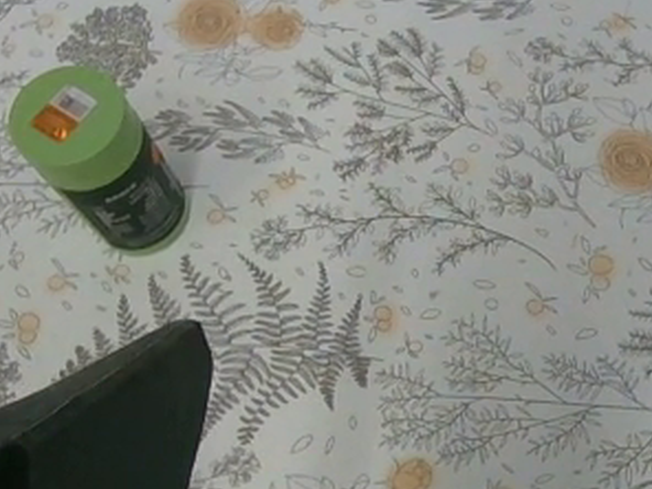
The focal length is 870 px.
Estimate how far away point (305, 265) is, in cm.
45.5
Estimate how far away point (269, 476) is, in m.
0.414
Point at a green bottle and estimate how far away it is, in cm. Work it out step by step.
Pixel: (75, 126)
Endpoints: (65, 194), (143, 123)
Apparent span = sqrt((143 - 65)**2 + (194 - 123)**2) = 105 px
Real span ~ 4.6 cm
Depth = focal length * real span / apparent span = 870 * 4.6 / 105 = 38.1 cm
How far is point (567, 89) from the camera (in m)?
0.499
